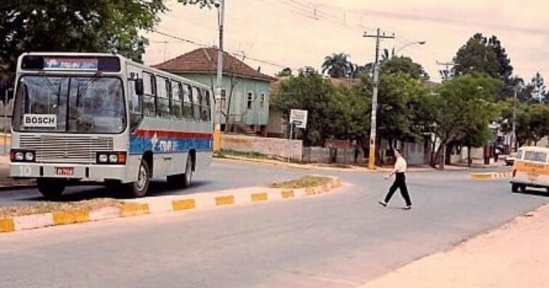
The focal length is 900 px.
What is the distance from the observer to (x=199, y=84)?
27.9 meters

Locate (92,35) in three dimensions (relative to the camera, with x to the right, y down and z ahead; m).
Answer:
(-4.70, -2.80, 23.18)

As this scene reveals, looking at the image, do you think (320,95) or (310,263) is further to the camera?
(320,95)

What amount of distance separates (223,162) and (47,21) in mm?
26072

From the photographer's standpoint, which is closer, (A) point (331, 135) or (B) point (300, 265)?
(B) point (300, 265)

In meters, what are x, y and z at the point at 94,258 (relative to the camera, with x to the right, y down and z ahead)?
(-2.34, 1.49, 11.71)

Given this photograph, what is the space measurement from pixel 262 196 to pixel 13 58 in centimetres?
733

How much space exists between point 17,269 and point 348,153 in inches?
2098

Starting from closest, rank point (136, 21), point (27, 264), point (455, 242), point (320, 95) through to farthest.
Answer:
point (27, 264) → point (455, 242) → point (136, 21) → point (320, 95)

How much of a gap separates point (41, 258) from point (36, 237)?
2.26 meters

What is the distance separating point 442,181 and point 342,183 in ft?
32.8

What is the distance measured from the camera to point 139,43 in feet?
137

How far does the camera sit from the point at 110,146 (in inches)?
765

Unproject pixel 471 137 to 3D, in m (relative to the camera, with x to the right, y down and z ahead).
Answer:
(15.97, -0.53, 73.03)

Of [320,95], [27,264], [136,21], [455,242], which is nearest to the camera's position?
[27,264]

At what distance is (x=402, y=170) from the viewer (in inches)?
892

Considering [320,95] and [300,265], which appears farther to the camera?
[320,95]

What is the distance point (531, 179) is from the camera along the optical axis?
3664 cm

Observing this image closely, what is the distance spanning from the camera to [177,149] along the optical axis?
24839 millimetres

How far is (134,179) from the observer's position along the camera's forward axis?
20400 mm

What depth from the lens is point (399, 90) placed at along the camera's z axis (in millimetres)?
62488

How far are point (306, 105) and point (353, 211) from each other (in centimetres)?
3955

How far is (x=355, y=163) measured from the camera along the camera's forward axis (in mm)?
62008
